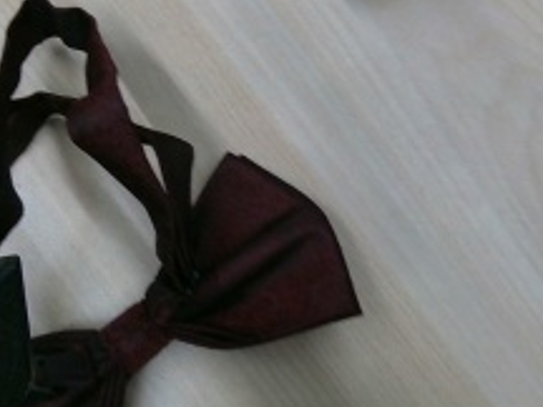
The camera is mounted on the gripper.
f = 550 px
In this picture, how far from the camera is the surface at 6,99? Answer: 6.2 inches.
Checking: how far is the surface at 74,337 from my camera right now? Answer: I'd say 5.9 inches.
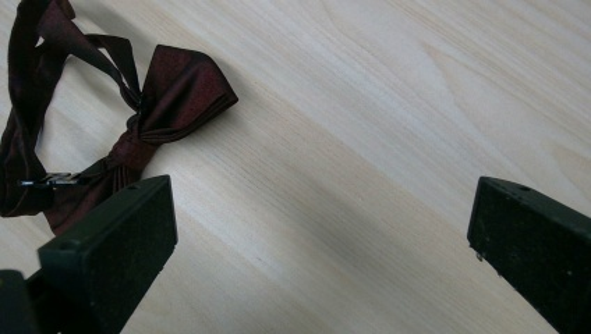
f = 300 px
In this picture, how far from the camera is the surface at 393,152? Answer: 6.3 inches.
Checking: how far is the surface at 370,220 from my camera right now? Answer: I'd say 6.3 inches.
